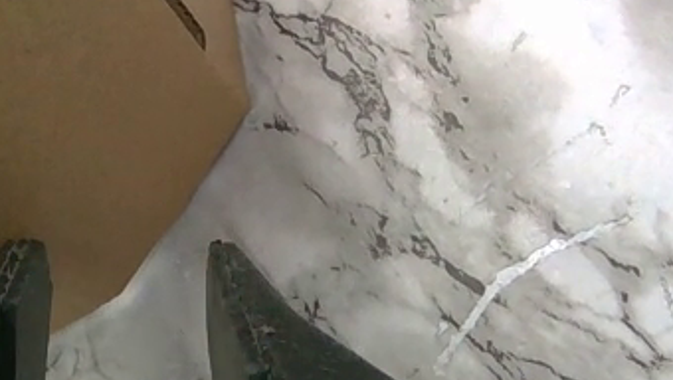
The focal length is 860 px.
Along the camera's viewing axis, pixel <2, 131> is 12 cm out.
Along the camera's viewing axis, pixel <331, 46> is 19 cm out.
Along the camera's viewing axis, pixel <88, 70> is 13 cm out.
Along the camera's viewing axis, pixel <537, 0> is 18 cm out.
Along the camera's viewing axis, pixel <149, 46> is 14 cm out.
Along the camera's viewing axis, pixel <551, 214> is 17 cm out.
